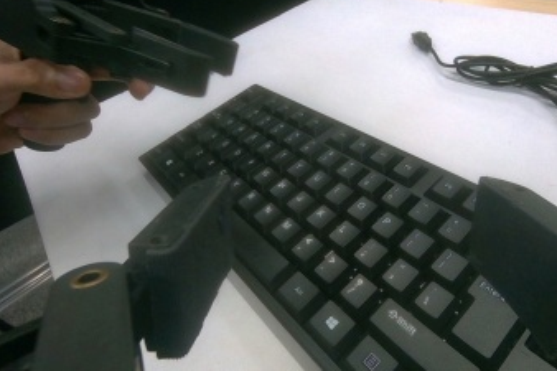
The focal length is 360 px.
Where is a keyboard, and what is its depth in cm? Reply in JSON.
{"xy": [351, 216], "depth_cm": 20.2}
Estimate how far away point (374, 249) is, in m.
0.18
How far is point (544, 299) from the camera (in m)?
0.07
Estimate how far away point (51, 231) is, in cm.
27.4
